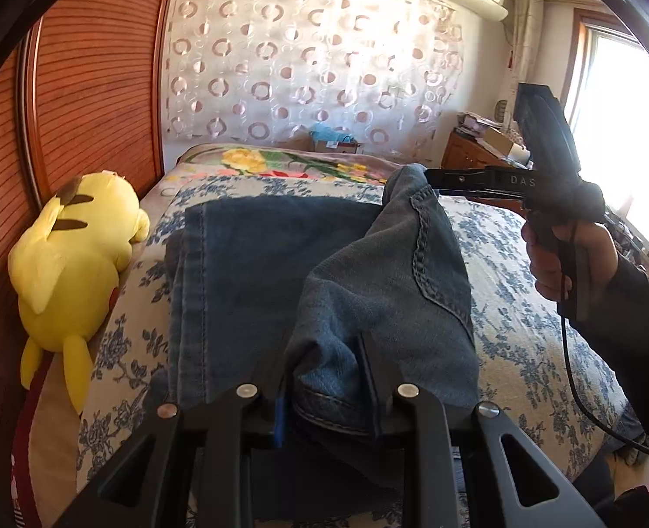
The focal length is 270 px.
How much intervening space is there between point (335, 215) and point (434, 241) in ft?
0.29

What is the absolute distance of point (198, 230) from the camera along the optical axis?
0.18 metres

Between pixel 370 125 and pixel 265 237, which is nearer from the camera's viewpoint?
pixel 265 237

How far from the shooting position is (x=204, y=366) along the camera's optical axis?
123mm

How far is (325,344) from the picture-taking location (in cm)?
9.3

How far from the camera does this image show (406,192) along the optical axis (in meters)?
0.18

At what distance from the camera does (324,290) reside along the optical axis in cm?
12.0

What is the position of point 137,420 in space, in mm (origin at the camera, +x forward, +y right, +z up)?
(116, -118, -96)

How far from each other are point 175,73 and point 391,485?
2252 mm

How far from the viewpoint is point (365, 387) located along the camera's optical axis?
8.0 centimetres

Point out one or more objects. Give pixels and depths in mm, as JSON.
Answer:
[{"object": "faded blue denim pants", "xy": [287, 264], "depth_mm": 185}, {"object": "blue-flowered bedspread", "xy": [527, 330], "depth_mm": 226}]

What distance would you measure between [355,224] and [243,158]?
1.07 meters

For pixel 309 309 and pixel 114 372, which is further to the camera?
pixel 114 372

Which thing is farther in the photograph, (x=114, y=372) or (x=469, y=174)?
(x=469, y=174)

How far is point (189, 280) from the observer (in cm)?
16.0

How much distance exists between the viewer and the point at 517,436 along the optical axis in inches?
1.82

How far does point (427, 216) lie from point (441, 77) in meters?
2.22

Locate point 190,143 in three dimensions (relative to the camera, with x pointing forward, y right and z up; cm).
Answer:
(175.8, -104.9, 94.3)
